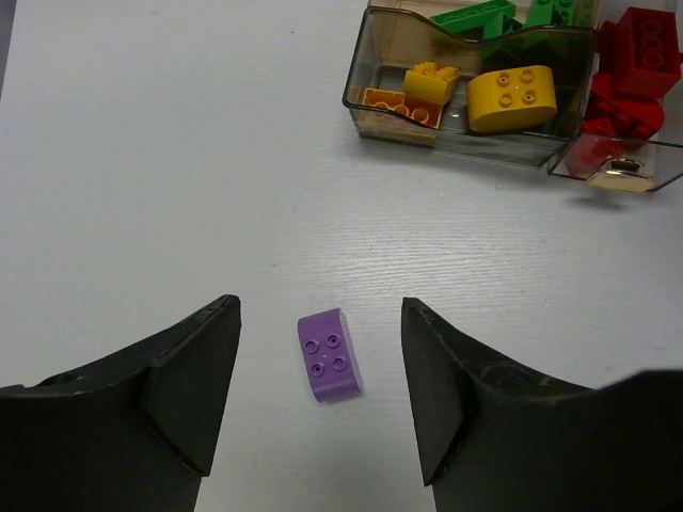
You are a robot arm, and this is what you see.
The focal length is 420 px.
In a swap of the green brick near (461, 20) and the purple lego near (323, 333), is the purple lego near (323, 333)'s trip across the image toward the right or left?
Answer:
Right.
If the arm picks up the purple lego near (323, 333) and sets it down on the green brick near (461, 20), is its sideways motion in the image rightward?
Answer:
Yes.
